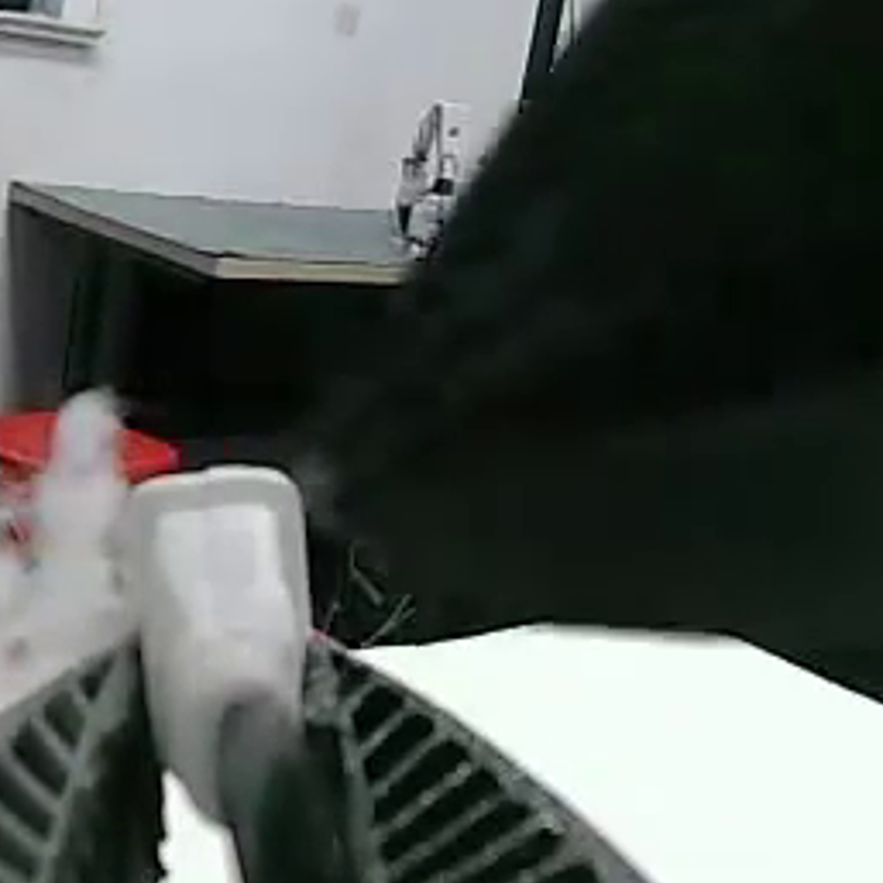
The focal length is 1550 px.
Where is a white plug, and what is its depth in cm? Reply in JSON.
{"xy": [214, 544], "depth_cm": 12.0}
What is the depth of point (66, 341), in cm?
263.0
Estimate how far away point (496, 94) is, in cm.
299.6
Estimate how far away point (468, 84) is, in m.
2.958
